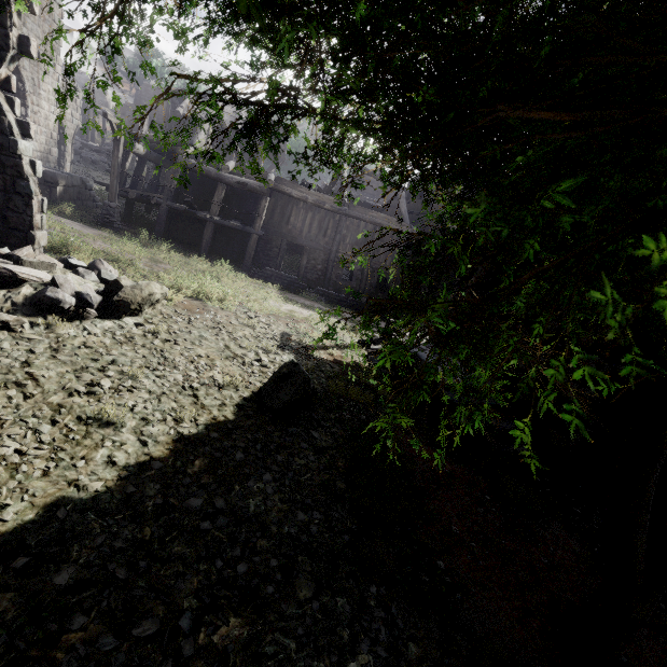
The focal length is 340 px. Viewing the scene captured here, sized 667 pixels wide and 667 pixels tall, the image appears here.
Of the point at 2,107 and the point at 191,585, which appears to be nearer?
the point at 191,585

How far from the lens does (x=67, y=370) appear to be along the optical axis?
5.64 meters

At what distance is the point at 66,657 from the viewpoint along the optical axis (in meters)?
2.66

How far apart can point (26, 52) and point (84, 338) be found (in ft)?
21.9

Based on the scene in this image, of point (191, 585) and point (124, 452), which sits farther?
point (124, 452)

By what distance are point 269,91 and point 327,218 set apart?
69.7 ft

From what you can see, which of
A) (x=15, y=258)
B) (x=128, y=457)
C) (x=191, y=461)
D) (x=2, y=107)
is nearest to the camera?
(x=128, y=457)

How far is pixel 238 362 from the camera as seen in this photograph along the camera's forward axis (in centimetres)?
815

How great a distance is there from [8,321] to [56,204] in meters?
13.8

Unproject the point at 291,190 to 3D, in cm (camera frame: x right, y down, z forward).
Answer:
(-254, -853, 2062)

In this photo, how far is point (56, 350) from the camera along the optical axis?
6.06 metres

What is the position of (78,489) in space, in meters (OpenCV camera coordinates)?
(-2.94, 1.79, 3.93)

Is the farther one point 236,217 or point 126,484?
point 236,217

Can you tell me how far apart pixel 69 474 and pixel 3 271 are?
4.91m

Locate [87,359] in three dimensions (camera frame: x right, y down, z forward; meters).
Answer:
(-4.41, 0.46, 6.16)

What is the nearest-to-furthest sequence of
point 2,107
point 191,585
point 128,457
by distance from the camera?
1. point 191,585
2. point 128,457
3. point 2,107

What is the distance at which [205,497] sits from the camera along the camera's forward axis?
4.42m

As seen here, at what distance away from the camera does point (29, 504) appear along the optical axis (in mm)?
3597

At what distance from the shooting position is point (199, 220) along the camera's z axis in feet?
63.2

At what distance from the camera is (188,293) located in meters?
11.2

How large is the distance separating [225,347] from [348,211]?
51.4 ft

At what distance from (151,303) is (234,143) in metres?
7.55

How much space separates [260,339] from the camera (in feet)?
32.6
